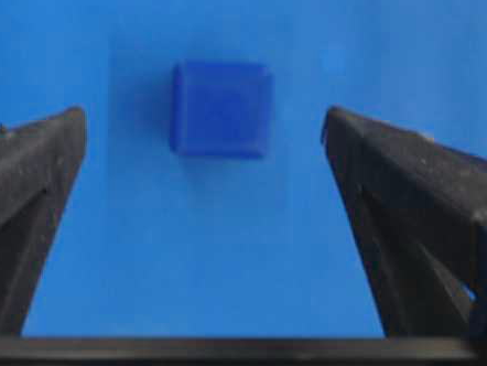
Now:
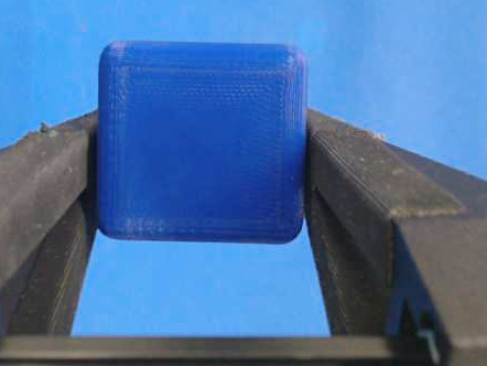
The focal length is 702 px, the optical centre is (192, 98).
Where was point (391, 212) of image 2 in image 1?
on the gripper
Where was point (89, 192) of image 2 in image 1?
on the gripper
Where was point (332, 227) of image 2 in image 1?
on the gripper
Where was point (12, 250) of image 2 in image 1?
on the gripper
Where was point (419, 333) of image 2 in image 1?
on the gripper
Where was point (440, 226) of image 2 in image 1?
on the gripper
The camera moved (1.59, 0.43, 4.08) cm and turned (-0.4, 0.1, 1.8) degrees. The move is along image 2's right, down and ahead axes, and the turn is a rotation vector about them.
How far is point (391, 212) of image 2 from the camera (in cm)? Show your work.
Same point in image 1: it moves with the camera, so can't triangulate
Depth: about 9.4 cm
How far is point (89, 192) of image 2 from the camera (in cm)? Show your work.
Same point in image 1: it moves with the camera, so can't triangulate
Depth: about 14.4 cm
